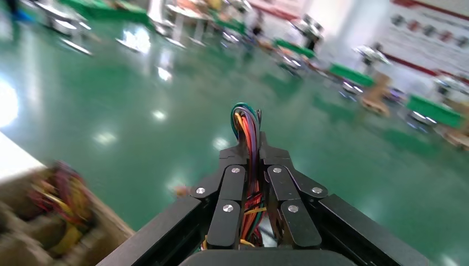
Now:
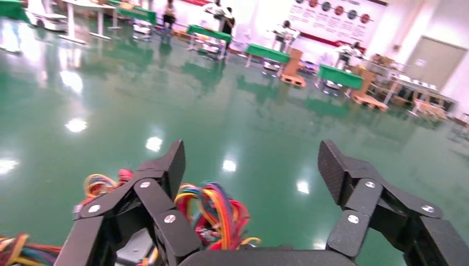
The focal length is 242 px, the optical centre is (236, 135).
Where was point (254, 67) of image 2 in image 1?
[332, 87]
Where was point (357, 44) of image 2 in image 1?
[462, 76]
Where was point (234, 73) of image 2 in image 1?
[310, 90]
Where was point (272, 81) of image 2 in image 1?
[351, 104]
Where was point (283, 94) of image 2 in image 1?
[360, 119]
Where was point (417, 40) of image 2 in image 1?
out of view
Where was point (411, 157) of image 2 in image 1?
out of view
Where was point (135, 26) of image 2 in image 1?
[226, 36]
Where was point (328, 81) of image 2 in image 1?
[417, 114]
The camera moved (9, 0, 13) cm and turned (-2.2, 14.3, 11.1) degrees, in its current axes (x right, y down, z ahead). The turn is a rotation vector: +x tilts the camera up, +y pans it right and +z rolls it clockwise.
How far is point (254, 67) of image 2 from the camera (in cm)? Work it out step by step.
Same point in image 1: (332, 87)
Lens distortion: small
Without the rotation = (332, 87) rotated by (2.2, -14.3, -11.1) degrees = (257, 69)
Shift in x = 257 − 254 = 3 px, too small to triangulate
Depth by eye ≈ 471.5 cm
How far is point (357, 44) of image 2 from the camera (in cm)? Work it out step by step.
Same point in image 1: (462, 76)
Lens distortion: small
Without the rotation = (462, 76) rotated by (2.2, -14.3, -11.1) degrees = (358, 46)
Shift in y = 46 − 44 = 2 px, too small to triangulate
Depth by eye ≈ 543.7 cm
